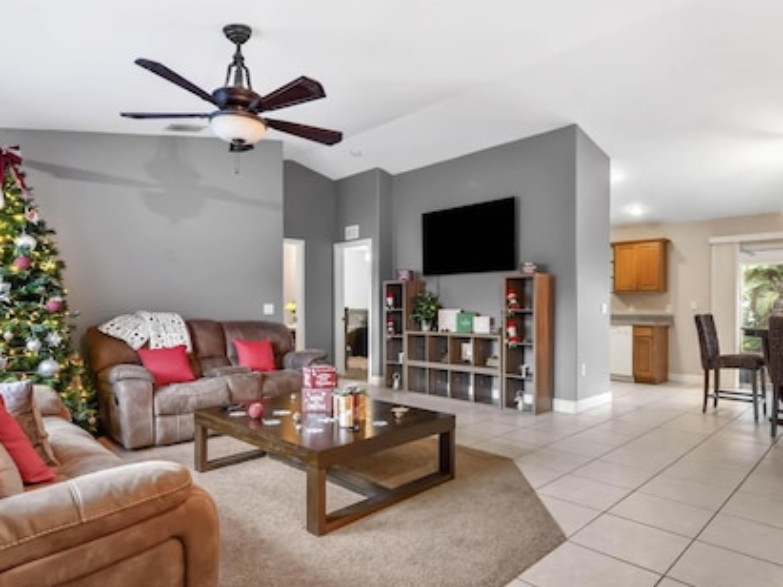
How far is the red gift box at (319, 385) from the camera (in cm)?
302.5
